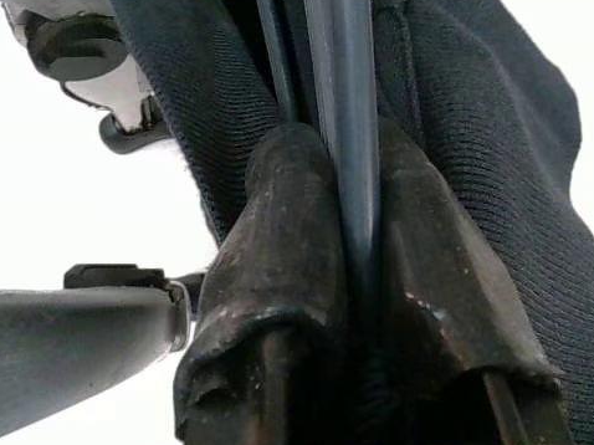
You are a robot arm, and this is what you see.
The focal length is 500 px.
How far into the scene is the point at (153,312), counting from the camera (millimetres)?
Estimated at 375 millimetres.
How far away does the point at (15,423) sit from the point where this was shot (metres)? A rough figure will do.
Looks like 0.25 metres.
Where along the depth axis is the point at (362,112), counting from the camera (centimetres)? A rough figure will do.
6 centimetres.
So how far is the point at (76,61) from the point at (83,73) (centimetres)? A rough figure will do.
I get 1 centimetre.
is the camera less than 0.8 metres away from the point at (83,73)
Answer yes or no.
yes
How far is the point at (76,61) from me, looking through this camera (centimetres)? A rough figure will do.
That's 36 centimetres.
